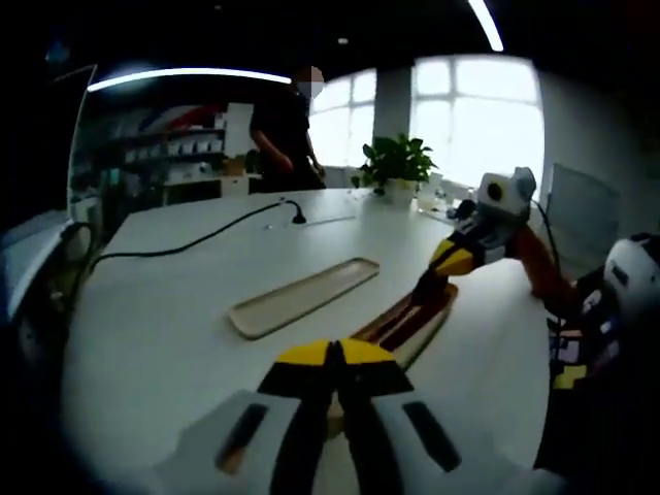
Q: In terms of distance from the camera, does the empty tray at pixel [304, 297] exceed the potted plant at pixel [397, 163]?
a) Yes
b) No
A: b)
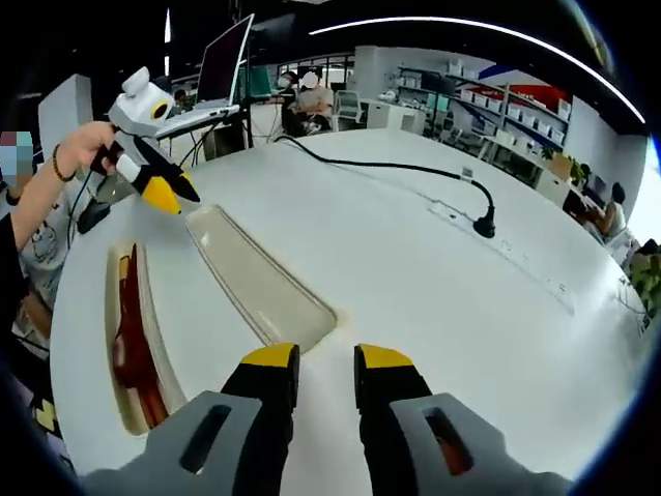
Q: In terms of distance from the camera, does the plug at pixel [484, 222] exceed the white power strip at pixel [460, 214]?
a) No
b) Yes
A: a)
